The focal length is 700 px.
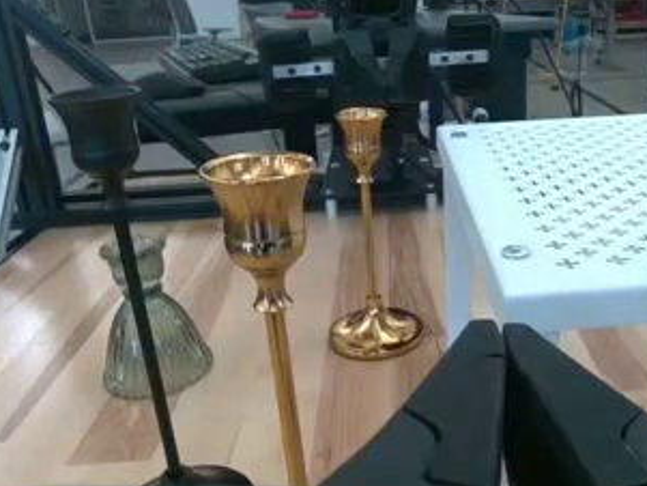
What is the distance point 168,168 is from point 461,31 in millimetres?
487

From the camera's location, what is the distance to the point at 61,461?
410 mm

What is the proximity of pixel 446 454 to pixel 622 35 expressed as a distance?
4399 millimetres

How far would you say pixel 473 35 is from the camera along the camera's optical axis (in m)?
0.546

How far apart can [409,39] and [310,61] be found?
8.5 cm

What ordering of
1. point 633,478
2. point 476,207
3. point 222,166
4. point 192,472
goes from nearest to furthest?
1. point 633,478
2. point 222,166
3. point 476,207
4. point 192,472

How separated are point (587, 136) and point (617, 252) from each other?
6.40 inches

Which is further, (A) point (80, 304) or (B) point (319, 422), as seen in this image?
(A) point (80, 304)

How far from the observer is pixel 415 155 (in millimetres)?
766

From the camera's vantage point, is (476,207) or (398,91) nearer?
(476,207)

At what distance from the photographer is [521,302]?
0.647 feet

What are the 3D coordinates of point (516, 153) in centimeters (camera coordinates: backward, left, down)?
(-34.1, -9.7, -4.5)

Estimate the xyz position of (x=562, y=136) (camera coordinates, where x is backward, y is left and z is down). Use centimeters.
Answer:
(-36.5, -13.0, -5.8)

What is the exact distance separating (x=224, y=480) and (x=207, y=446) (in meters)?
0.052

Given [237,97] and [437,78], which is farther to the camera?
[237,97]

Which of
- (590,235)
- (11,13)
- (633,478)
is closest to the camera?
(633,478)

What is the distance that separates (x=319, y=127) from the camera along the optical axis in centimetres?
117.8

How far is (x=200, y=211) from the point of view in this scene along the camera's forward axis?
78.7 centimetres

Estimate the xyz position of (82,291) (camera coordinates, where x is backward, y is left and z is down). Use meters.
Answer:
(-0.632, 0.199, 0.040)

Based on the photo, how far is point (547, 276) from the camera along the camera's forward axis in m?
0.207

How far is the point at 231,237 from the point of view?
208 mm

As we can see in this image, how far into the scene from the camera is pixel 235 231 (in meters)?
0.206

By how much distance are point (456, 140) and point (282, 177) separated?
0.194 m
